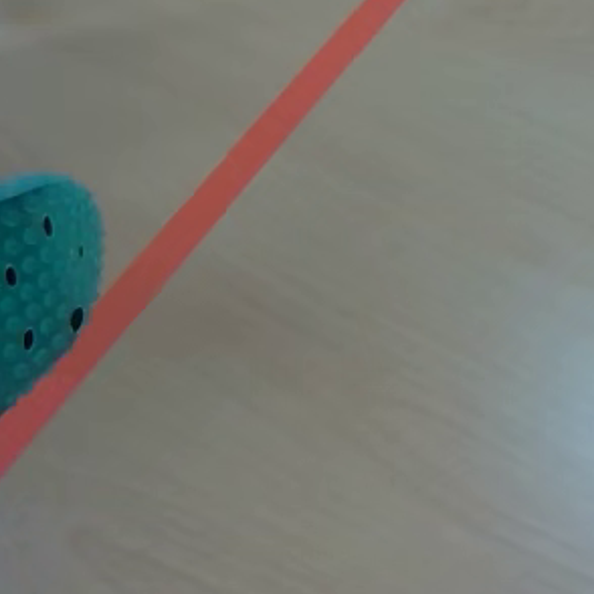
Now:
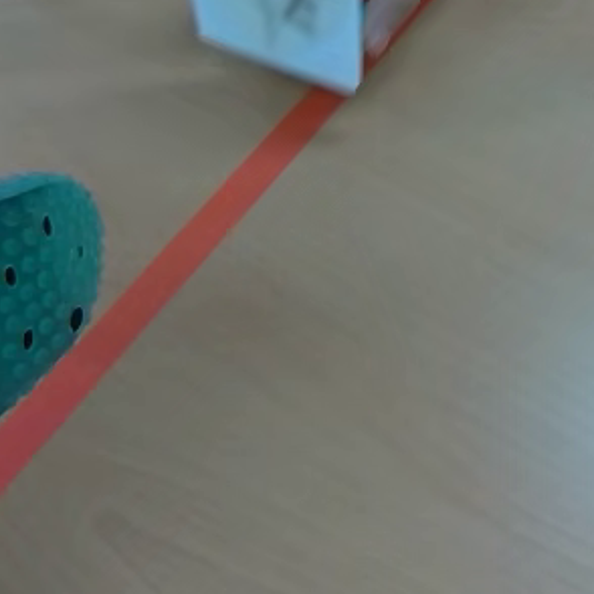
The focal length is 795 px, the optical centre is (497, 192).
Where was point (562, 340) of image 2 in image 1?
[537, 341]
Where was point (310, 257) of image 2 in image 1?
[283, 265]
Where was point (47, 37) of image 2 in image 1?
[12, 49]
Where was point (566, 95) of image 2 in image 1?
[537, 97]
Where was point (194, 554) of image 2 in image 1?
[171, 567]
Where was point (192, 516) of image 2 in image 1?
[169, 529]
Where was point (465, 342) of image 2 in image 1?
[441, 346]
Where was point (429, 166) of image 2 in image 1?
[401, 171]
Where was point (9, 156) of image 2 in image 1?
out of view
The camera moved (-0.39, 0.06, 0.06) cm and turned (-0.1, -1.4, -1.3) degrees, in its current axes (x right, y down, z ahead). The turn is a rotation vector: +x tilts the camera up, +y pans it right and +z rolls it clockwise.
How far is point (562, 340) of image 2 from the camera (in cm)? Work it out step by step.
Same point in image 1: (537, 341)
Lens distortion: small
With the camera's turn undone = (537, 341) rotated by (0.1, 1.4, 1.3) degrees = (553, 341)
Disparity in x = 553 - 562 = -9 px, too small to triangulate
Depth by eye ≈ 34.3 cm
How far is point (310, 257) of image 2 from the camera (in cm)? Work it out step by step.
Same point in image 1: (283, 265)
Lens distortion: small
With the camera's turn undone = (283, 265) rotated by (0.1, 1.4, 1.3) degrees = (302, 259)
Disparity in x = 302 - 310 = -8 px, too small to triangulate
Depth by eye ≈ 36.3 cm
